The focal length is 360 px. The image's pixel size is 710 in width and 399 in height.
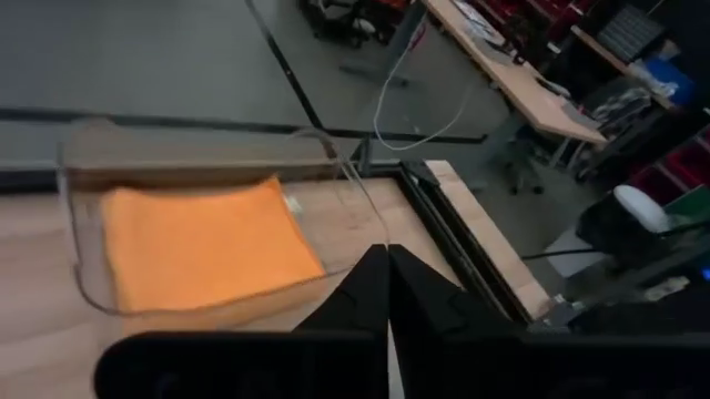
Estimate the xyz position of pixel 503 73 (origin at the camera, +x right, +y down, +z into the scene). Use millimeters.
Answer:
(740, -656, 1813)

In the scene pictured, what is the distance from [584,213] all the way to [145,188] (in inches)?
97.68

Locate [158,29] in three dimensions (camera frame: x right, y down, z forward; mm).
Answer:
(-1164, -1013, 2074)

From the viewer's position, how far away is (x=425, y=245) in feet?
1.802

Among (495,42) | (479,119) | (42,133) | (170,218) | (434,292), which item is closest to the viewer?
(434,292)

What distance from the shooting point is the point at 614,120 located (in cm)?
239.7

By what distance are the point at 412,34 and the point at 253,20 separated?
1.202 m

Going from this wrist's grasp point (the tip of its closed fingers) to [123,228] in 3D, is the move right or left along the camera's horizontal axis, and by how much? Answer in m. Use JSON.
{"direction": "left", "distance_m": 0.215}

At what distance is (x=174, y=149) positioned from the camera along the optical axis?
41.4 cm

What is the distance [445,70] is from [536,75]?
1944mm

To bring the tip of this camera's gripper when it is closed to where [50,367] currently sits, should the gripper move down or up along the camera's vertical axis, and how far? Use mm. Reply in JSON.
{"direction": "down", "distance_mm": 100}

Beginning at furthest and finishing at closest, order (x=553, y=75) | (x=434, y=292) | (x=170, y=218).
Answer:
(x=553, y=75), (x=170, y=218), (x=434, y=292)

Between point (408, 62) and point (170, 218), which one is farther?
point (408, 62)

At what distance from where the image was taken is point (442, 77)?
3.770m

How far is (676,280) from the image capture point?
1737 mm

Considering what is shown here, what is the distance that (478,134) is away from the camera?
3.161 m

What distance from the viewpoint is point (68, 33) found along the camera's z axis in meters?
1.718

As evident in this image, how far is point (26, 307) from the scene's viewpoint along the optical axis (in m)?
0.272

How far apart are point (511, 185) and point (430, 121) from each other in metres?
0.816

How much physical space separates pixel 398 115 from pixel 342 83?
48.8 centimetres

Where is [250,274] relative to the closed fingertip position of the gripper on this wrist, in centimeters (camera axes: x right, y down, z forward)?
(-11.5, 5.1, 24.0)

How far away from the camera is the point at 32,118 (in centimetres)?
135.7

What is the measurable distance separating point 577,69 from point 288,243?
13.596 feet

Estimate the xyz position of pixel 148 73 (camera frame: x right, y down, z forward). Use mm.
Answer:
(-1062, -655, 1805)

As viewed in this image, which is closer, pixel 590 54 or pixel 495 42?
pixel 495 42

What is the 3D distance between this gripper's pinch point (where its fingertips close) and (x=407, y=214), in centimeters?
47.3
